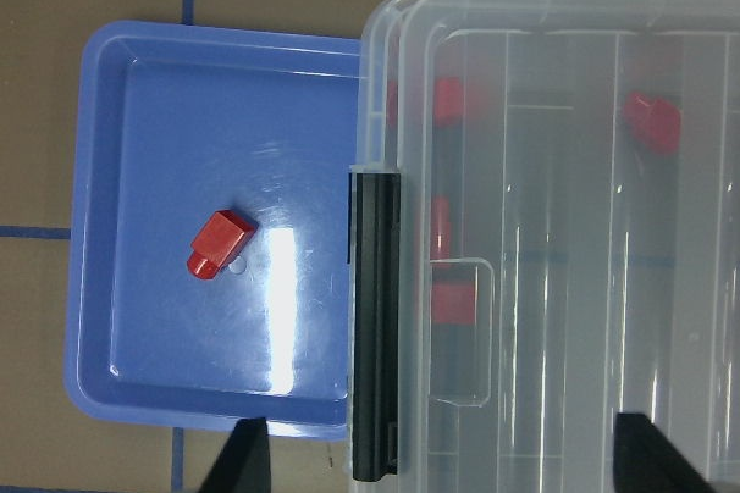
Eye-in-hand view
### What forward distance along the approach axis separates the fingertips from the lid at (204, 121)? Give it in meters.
The lid at (204, 121) lies ahead of the gripper tips, along the gripper axis, by 0.332 m.

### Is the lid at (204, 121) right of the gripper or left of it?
To bring the tool in line with the lid at (204, 121), nudge it left.

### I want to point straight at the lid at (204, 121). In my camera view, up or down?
For pointing at the lid at (204, 121), the required shift in the wrist image is up.

